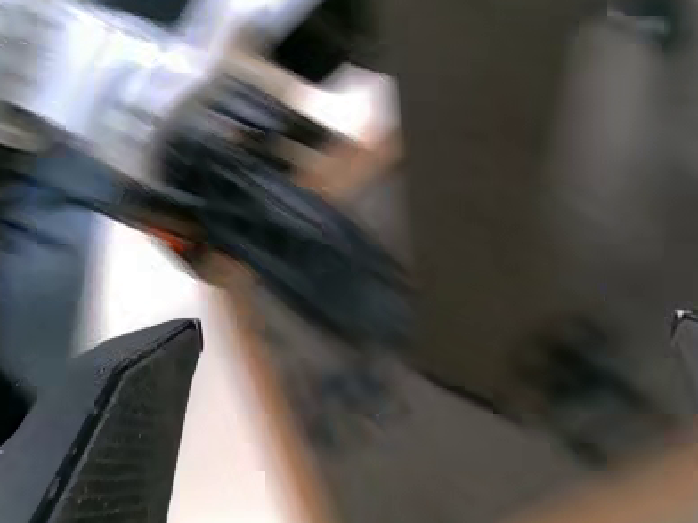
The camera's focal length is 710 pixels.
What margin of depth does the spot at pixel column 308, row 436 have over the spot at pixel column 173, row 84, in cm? 3.4 cm.
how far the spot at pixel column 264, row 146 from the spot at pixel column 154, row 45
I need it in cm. 8.0 cm.
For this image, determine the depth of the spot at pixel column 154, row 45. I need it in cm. 25.4 cm.
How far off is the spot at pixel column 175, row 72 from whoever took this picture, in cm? 21.3 cm.
